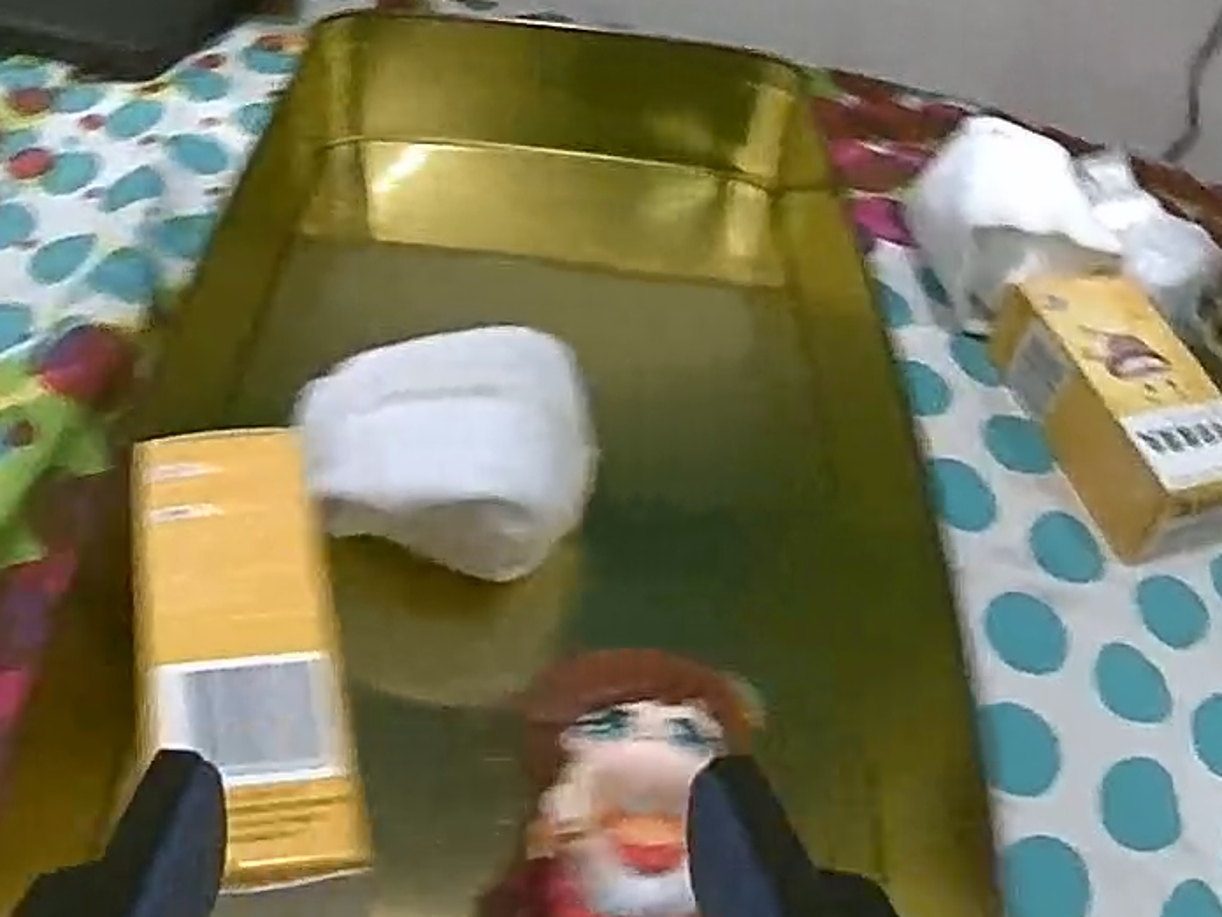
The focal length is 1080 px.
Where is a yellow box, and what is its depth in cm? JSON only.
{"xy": [241, 633], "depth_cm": 16.8}
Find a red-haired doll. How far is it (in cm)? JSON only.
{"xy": [620, 826], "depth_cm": 15.8}
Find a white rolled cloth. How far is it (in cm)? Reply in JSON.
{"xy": [453, 447], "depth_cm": 21.1}
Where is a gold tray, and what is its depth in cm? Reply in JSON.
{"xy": [926, 571], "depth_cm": 19.2}
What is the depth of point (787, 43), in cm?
43.2
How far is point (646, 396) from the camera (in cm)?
28.6
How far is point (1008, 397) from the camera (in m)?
0.30
